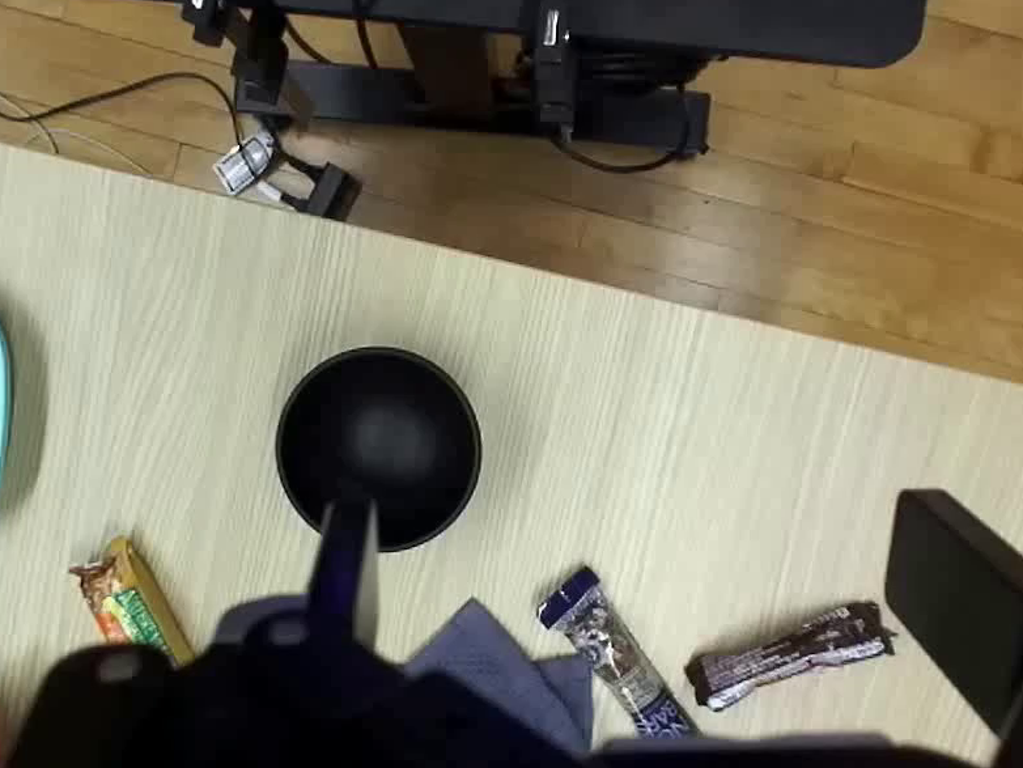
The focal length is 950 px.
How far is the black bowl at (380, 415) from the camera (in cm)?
56.6
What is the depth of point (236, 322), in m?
0.62
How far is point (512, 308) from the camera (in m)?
0.61
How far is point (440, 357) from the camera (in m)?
0.62
